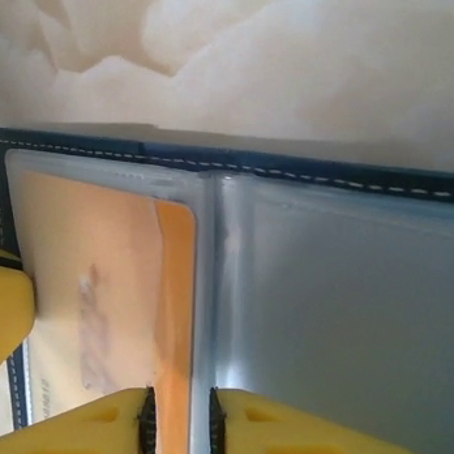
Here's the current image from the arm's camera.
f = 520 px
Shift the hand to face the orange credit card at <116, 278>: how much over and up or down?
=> Left 1.3cm and up 1.6cm.
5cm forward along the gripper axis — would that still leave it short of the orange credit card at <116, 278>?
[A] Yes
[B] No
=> [B]
